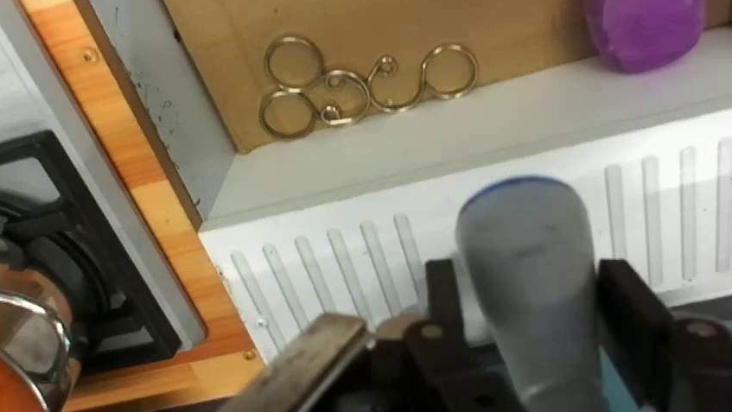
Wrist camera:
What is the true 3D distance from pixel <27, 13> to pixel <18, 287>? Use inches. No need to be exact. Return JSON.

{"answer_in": 5}

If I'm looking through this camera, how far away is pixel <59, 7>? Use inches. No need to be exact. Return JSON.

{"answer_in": 11}

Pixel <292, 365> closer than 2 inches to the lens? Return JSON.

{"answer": false}

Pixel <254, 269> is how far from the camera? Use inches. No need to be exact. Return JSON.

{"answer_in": 14}

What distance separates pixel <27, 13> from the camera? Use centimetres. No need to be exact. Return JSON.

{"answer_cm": 28}

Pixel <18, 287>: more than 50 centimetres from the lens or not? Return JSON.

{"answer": false}

